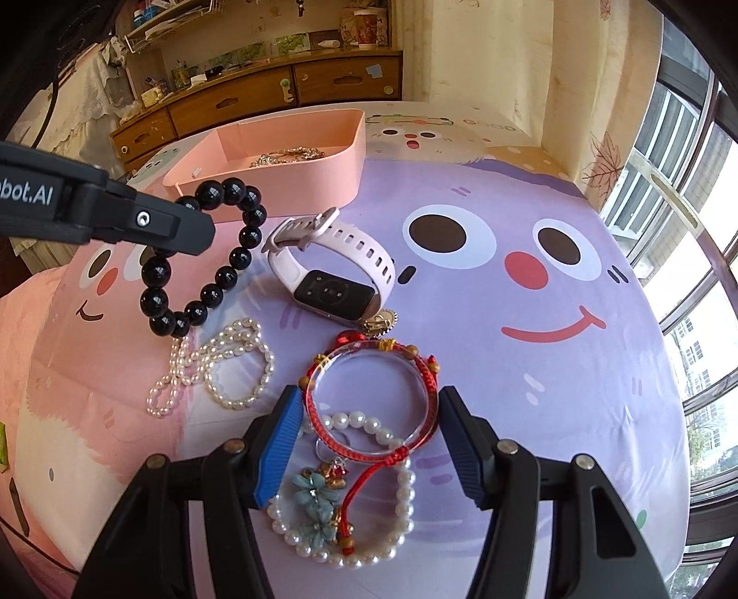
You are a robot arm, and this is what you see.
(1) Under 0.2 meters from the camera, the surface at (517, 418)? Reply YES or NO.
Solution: YES
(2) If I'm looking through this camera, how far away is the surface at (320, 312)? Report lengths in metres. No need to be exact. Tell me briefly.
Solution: Along the camera's viewing axis, the surface at (320, 312) is 0.15 meters out.
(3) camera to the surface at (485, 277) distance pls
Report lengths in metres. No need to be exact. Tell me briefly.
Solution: The surface at (485, 277) appears at a camera distance of 0.17 meters.
